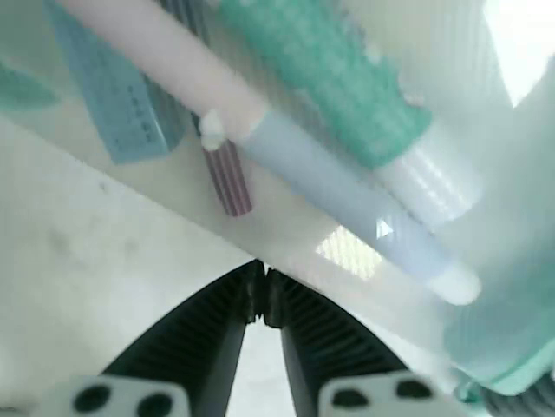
(1) Can you tell how far the surface at (269, 394) is from the camera?
(1) 17.3cm
(2) 10.8cm
(3) 6.7cm
(4) 27.8cm
Solution: (1) 17.3cm
(2) Depth to the surface at (343, 373), please.
(1) 18.3cm
(2) 12.3cm
(3) 8.2cm
(4) 5.5cm
Solution: (3) 8.2cm
(3) Quick one: the surface at (101, 270) or the surface at (127, 400), which is farther out from the camera?
(1) the surface at (101, 270)
(2) the surface at (127, 400)
Solution: (1) the surface at (101, 270)
(4) Under 20cm from the camera, the surface at (127, 385)?
(1) No
(2) Yes
Solution: (2) Yes
(5) What distance is the surface at (93, 241) from the camera at?
(1) 25.3cm
(2) 14.3cm
Solution: (2) 14.3cm
(6) Guess how far the surface at (317, 341) is from the lens.
(1) 9.2cm
(2) 6.4cm
Solution: (1) 9.2cm
